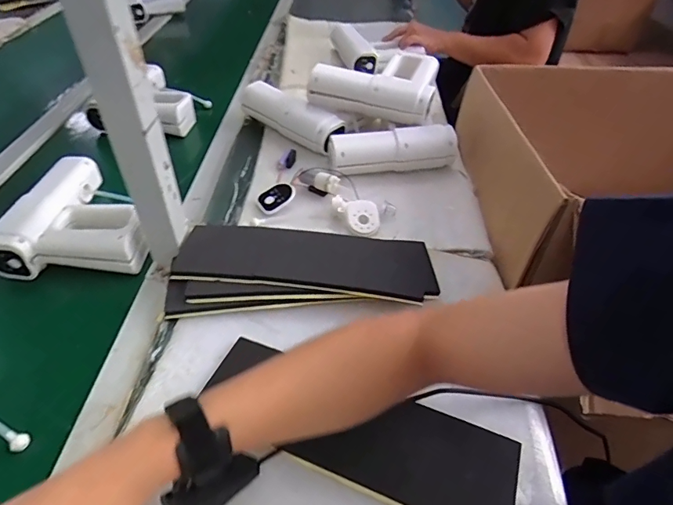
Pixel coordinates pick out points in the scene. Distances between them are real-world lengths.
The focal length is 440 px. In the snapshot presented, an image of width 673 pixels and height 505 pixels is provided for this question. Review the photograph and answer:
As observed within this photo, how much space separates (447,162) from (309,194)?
0.246 m

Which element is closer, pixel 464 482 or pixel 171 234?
pixel 464 482

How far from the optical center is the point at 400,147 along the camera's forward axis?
2.416 ft

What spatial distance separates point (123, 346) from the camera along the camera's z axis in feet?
1.592

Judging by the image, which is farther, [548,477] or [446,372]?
[548,477]

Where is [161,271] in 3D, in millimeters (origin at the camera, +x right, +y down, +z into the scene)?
(-226, 25, 568)

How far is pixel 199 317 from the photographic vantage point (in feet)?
1.659

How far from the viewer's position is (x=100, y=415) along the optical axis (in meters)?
0.422

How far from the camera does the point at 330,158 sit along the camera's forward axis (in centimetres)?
75.8

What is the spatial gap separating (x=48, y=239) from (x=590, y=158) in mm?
1156

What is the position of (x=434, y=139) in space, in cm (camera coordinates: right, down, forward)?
(16.5, -19.1, 74.3)

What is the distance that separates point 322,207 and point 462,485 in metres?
0.429

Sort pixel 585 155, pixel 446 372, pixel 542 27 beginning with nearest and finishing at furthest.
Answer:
1. pixel 446 372
2. pixel 542 27
3. pixel 585 155

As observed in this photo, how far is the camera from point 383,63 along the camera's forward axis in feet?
3.559

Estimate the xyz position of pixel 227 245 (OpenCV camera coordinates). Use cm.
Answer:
(-13.9, -1.0, 56.3)

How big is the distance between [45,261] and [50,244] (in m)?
0.028

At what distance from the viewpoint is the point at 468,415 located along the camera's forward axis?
1.398 ft

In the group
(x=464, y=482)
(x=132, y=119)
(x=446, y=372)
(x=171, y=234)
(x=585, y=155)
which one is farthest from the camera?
(x=585, y=155)

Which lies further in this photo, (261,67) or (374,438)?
(261,67)

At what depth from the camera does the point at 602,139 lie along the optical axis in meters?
1.017

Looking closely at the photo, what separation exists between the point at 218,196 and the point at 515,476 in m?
0.551

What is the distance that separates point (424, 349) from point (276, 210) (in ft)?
1.250

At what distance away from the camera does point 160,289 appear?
548 millimetres
